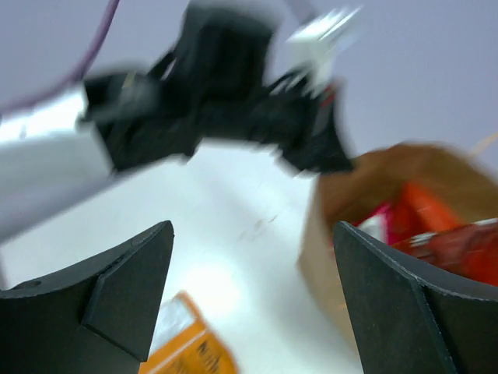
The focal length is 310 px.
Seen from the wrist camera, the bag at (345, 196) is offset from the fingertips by one hundred twenty-four millimetres to the right.
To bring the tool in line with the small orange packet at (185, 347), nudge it left.
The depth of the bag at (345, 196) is four hundred eighteen millimetres.
